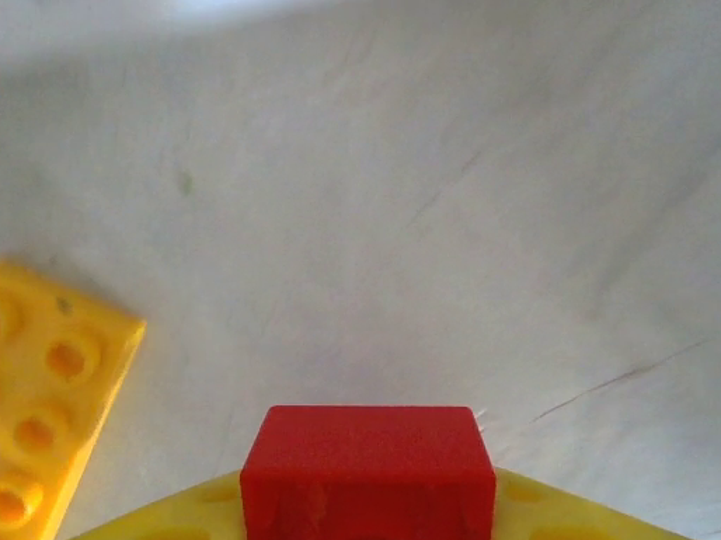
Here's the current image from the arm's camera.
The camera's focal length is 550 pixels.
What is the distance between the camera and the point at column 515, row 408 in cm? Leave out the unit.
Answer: 11.7
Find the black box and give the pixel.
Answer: no black box in this image
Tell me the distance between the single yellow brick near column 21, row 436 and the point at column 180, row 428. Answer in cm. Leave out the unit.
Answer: 2.9
